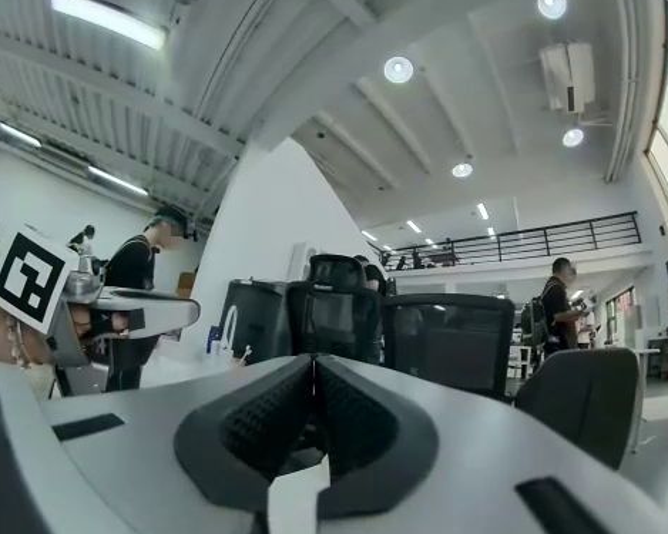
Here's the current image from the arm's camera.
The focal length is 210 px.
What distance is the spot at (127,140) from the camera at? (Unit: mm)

About 1948mm from the camera.

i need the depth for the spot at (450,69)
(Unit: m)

The camera is 2.938m from the spot at (450,69).

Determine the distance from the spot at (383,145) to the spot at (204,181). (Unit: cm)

I get 468.3cm.

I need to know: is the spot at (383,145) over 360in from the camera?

no

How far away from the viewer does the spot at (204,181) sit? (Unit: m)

It's about 2.975m away.

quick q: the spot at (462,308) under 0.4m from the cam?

no

